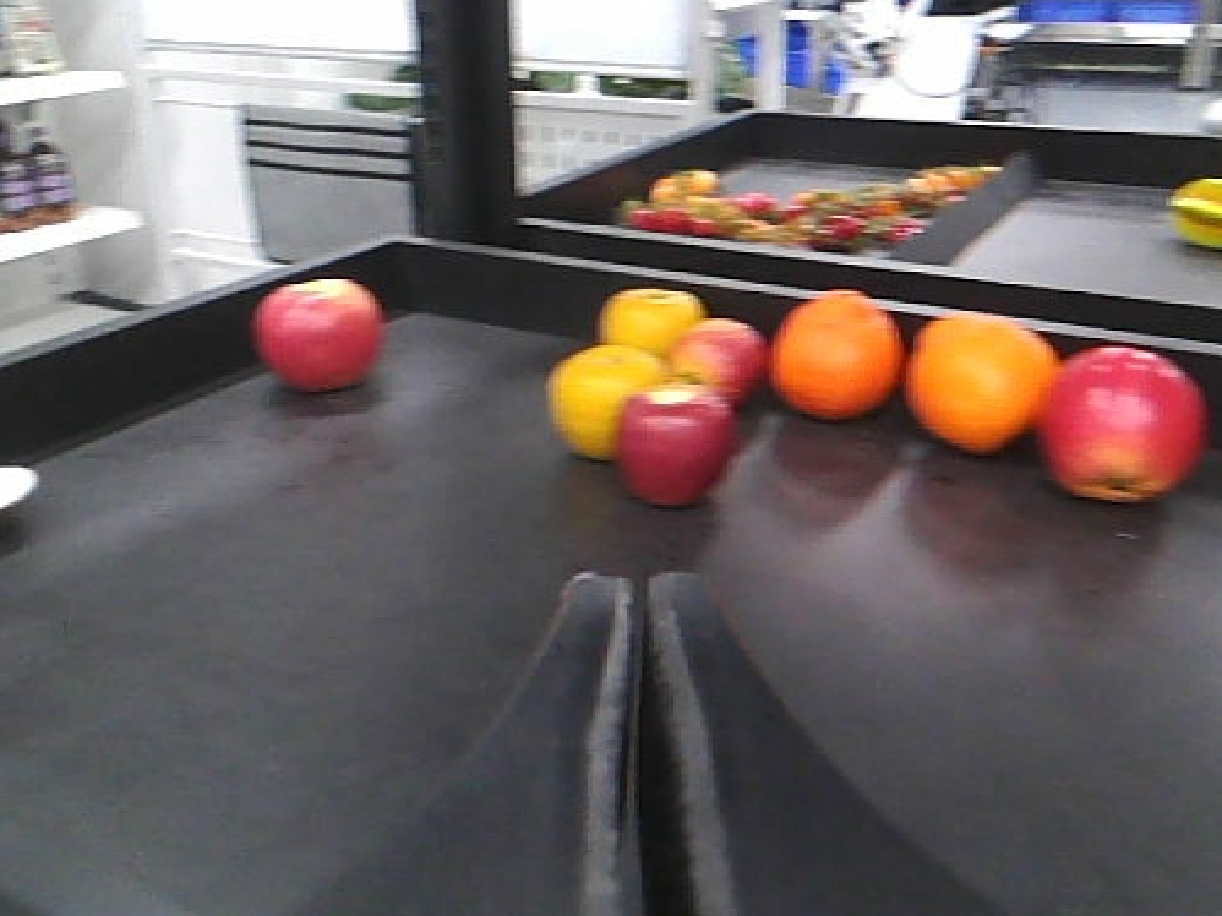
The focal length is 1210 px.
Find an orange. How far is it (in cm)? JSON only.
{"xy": [980, 371], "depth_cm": 80.6}
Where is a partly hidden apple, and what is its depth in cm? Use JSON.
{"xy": [317, 329], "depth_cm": 93.6}
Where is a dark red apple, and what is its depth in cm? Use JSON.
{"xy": [1122, 427], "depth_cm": 73.0}
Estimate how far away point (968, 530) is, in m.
0.739
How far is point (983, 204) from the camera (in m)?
1.399
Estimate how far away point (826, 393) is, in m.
0.872
